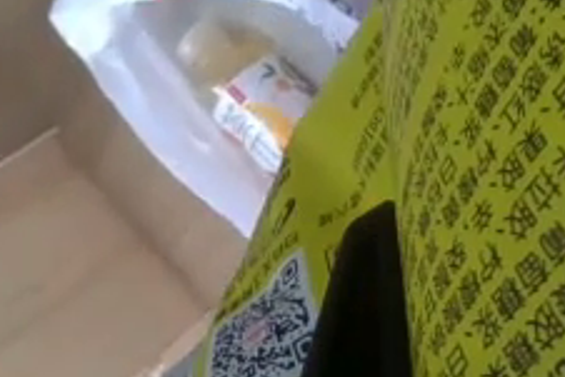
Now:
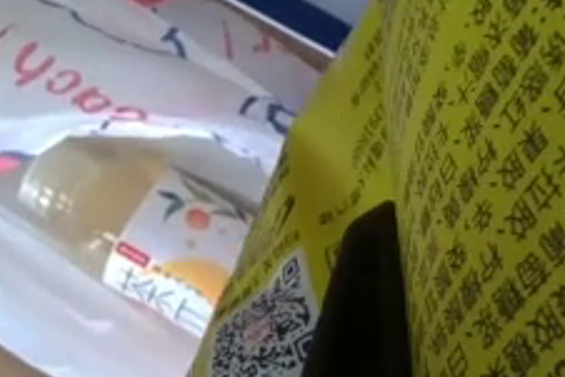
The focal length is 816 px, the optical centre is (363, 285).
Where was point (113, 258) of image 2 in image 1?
[222, 97]
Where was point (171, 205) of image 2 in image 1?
[266, 72]
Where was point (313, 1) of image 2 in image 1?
out of view
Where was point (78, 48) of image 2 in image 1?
out of view
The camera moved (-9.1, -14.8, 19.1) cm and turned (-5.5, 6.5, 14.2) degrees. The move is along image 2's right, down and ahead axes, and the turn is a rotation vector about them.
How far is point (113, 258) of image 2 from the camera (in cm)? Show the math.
In image 1: (222, 97)
Lens distortion: small
Without the rotation = (222, 97) rotated by (5.5, -6.5, -14.2) degrees = (65, 61)
Parallax in y = 61 - 258 = -197 px
Pixels from centre = 61 - 285 = -224 px
Depth = (focal length * move down - pixels from centre * move ahead) / parallax = (816 * (-14.8) - (-224) * 19.1) / (-197) = (-12076.8 - (-4278.4)) / (-197) = -7798.4 / (-197) = 39.6 cm
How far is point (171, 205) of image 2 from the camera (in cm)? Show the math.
In image 1: (266, 72)
Lens distortion: small
Without the rotation = (266, 72) rotated by (5.5, -6.5, -14.2) degrees = (105, 25)
Parallax in y = 25 - 205 = -180 px
Pixels from centre = 25 - 285 = -260 px
Depth = (focal length * move down - pixels from centre * move ahead) / parallax = (816 * (-14.8) - (-260) * 19.1) / (-180) = (-12076.8 - (-4966)) / (-180) = -7110.8 / (-180) = 39.5 cm
